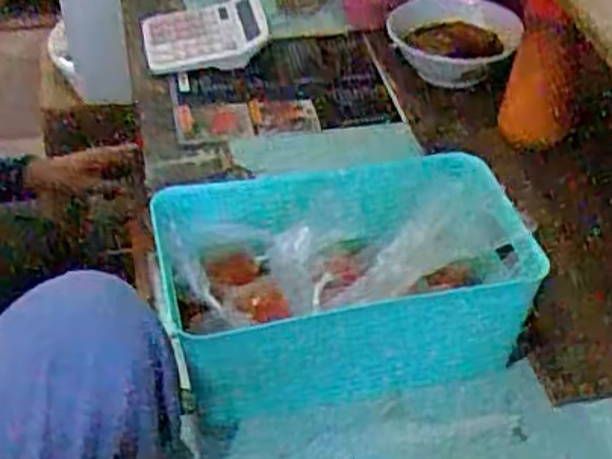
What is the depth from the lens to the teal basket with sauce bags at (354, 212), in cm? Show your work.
Edges: (160, 310), (549, 261)
Real span across the view ≈ 31.2 cm
Span in pixels = √((549 - 160)² + (310 - 261)²) = 392 px
Focal length ≈ 880 px
Distance = focal length · real span / span in pixels = 880 · 31.2 / 392 = 70.0 cm
